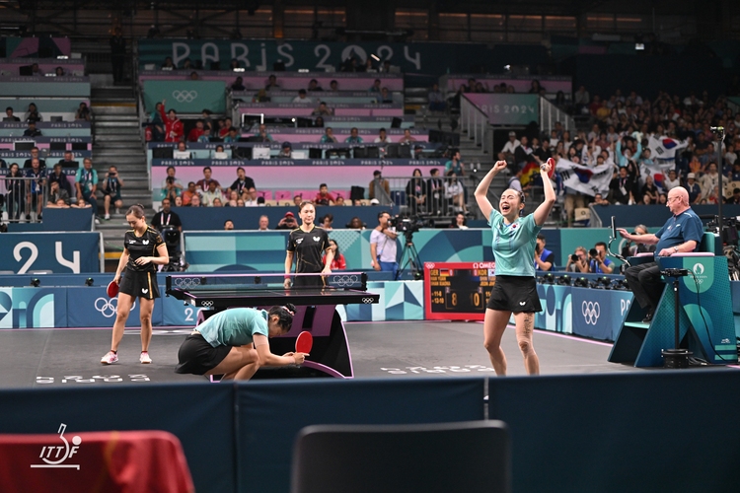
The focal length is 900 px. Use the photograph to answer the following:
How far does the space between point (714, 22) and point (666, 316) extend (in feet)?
102

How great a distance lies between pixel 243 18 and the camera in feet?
117

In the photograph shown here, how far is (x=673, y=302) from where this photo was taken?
1026cm

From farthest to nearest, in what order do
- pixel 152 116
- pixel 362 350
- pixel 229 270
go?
pixel 152 116, pixel 229 270, pixel 362 350

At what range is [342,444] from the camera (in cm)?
301

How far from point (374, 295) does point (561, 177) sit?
1431 cm

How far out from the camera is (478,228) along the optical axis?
1992cm

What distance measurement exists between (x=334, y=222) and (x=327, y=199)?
87cm

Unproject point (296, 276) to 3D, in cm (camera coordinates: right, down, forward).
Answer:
(-89, 36, 1083)

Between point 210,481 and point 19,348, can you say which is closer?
point 210,481

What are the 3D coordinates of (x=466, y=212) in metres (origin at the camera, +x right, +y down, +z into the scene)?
(2.25, -0.80, 20.91)

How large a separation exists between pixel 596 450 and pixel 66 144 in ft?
66.2

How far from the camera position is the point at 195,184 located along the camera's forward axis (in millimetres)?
20469

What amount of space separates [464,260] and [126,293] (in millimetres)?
9910

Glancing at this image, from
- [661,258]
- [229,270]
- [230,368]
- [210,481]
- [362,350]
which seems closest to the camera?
[210,481]

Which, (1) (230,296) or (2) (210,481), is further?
(1) (230,296)

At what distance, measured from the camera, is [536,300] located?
7.64 m

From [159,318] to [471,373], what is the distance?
7979mm

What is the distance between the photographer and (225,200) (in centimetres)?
1998

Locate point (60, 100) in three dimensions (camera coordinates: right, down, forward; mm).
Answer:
(-8731, -4136, 25266)

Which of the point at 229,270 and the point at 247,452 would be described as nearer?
the point at 247,452

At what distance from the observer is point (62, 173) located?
19938mm

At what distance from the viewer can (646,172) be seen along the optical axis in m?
23.6
